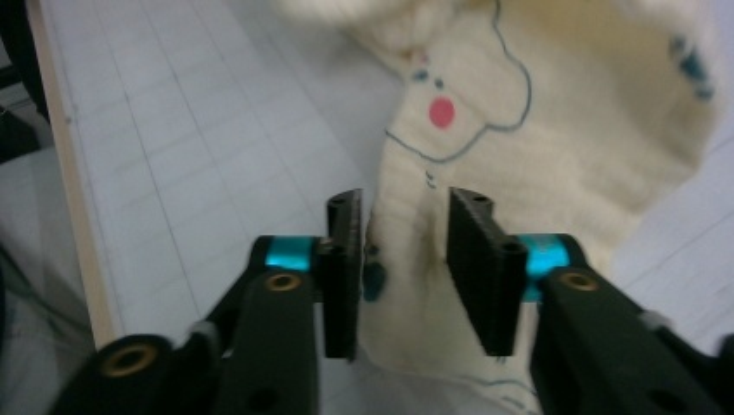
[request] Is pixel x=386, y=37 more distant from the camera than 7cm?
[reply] Yes.
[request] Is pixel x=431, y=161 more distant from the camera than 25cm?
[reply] No.
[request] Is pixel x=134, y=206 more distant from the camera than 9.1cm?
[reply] Yes.
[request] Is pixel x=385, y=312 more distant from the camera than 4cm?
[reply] Yes.
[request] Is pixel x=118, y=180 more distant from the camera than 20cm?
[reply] No.
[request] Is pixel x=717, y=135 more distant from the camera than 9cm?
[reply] Yes.
